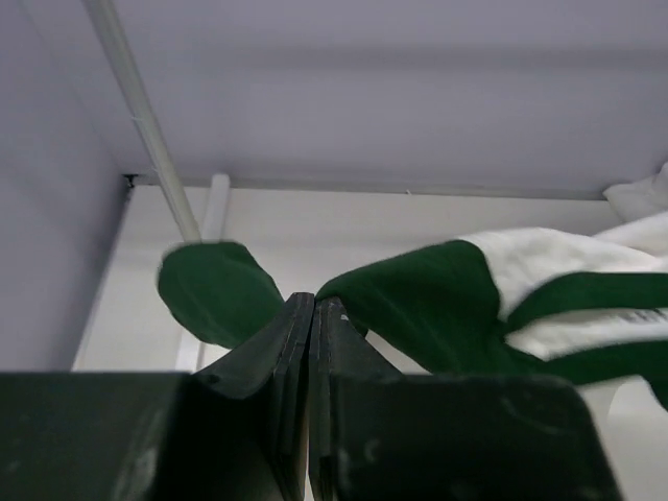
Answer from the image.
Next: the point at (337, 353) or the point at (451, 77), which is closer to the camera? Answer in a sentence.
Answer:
For the point at (337, 353) versus the point at (451, 77), closer to the camera is the point at (337, 353).
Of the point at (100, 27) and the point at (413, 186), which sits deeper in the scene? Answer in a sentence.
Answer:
In terms of distance to the camera, between the point at (100, 27) and the point at (413, 186) the larger belongs to the point at (413, 186).
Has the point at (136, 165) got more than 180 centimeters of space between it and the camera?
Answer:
no
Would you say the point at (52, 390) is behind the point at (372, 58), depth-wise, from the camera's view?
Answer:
no
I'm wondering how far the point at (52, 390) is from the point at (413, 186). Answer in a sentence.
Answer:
Going straight from the point at (413, 186) to the point at (52, 390) covers 77.8 centimeters.
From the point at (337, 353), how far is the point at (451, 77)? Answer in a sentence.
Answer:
The distance of the point at (337, 353) from the point at (451, 77) is about 59.9 centimeters.
